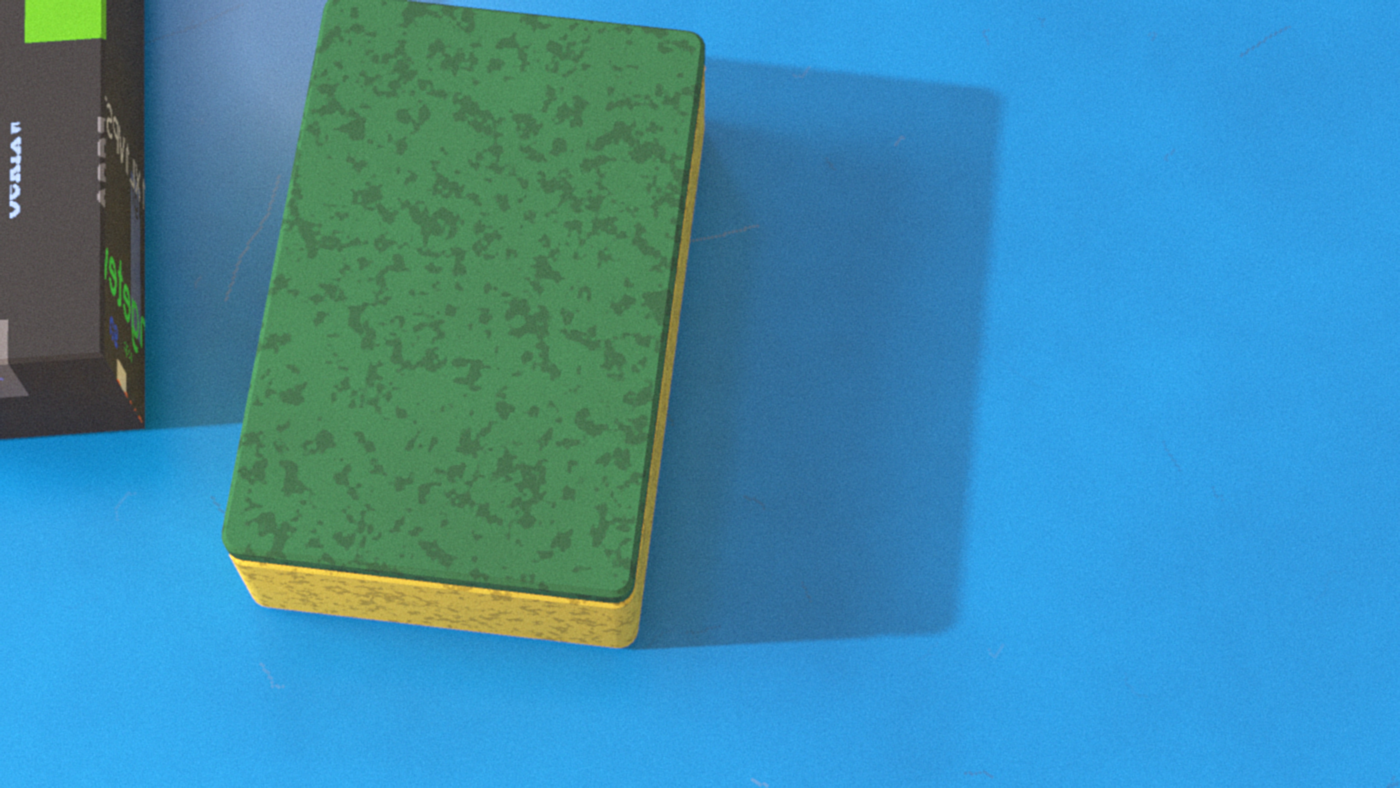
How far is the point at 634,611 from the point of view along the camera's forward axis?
47.3cm

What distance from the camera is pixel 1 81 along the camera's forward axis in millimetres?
489

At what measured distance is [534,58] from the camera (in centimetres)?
49.4

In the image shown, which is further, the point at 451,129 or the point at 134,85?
the point at 134,85

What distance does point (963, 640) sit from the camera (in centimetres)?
49.1

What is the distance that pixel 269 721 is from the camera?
485mm

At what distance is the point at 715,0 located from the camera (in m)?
0.541

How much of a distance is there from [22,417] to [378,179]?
0.272 ft

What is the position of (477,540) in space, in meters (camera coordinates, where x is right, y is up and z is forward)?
(-0.040, -0.026, 0.460)

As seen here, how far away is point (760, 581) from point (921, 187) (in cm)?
9.0

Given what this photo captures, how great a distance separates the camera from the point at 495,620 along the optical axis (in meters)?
0.481

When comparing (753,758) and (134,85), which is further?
(134,85)

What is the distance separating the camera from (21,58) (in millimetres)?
491

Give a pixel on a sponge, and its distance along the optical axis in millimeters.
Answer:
(472, 323), 475 millimeters

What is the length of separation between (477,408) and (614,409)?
25 mm

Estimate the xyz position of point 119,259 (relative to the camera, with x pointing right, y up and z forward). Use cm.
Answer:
(-11.0, 2.6, 49.1)

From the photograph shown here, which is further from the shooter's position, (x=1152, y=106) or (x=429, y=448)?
(x=1152, y=106)

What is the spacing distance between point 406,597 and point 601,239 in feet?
0.247
